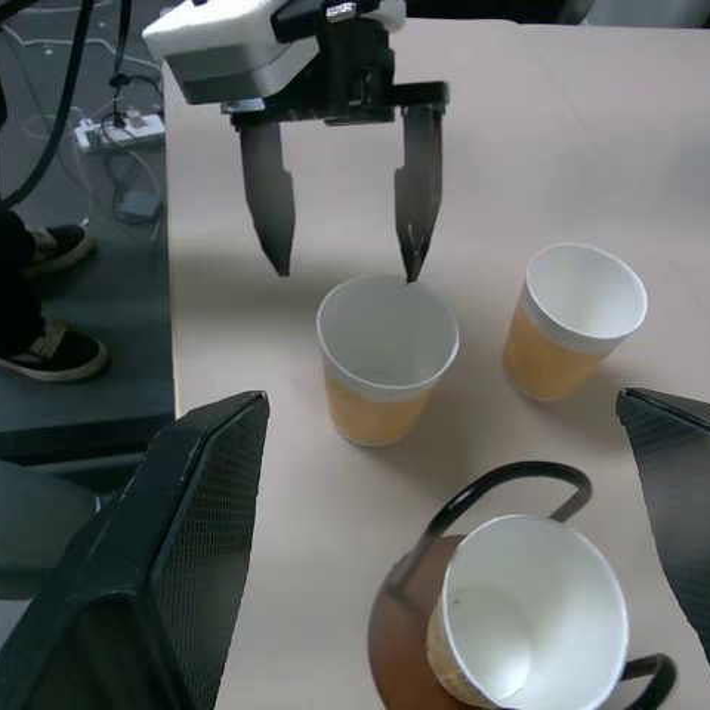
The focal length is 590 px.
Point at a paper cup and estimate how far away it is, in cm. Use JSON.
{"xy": [388, 333], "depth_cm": 34.0}
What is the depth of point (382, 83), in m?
0.244
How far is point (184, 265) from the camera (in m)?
0.407
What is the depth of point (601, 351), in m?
0.332
